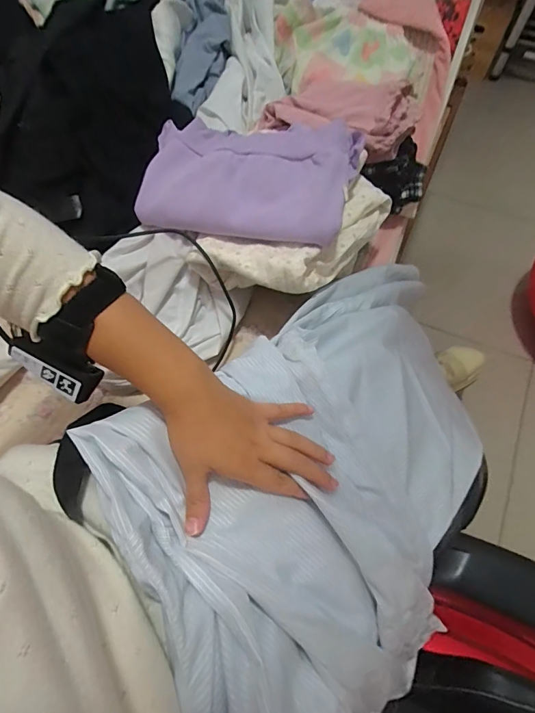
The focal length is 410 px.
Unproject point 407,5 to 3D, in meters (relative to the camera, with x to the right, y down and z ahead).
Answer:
(0.289, -0.725, 0.851)

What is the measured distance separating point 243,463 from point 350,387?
16.4 centimetres

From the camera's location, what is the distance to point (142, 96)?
0.637 m

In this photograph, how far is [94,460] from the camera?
0.309 m

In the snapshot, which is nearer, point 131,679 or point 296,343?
point 131,679

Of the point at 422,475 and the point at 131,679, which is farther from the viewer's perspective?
the point at 422,475

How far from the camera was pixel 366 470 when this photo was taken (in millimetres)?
417

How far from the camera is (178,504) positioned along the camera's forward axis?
1.113ft

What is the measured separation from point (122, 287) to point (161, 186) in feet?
1.015

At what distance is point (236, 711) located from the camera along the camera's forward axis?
0.850 ft

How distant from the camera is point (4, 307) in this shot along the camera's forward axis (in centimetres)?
29.8

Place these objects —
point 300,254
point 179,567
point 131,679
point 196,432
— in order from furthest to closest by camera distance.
point 300,254 > point 196,432 > point 179,567 > point 131,679

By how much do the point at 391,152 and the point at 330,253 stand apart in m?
0.208

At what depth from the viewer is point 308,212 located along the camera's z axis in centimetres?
49.8

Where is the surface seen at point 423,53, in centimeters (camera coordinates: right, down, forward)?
(30.5, -59.4, 80.6)

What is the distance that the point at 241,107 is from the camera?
65.1 cm

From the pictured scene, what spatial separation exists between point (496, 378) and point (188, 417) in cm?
103.8

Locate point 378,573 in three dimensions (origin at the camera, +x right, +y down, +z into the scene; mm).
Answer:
(92, 179, 341)

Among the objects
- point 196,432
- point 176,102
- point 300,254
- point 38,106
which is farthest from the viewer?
point 176,102

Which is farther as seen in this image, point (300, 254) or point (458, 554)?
point (458, 554)

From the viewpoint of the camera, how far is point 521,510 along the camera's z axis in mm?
994

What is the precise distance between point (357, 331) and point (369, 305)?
0.065m

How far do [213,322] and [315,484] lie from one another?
0.316m
